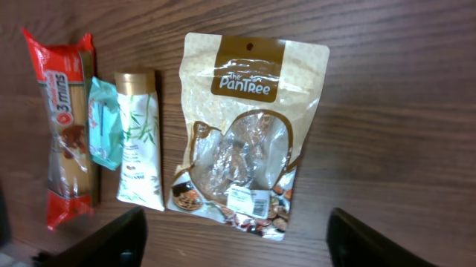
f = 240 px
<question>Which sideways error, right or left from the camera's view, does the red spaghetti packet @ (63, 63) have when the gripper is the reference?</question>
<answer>Left.</answer>
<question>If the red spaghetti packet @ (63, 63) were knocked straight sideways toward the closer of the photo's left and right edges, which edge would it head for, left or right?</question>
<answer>Left.</answer>
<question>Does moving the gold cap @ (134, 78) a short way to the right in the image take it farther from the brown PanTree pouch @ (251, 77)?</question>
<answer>No.</answer>
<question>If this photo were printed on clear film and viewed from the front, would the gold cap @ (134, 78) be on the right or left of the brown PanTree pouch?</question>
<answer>Left.</answer>
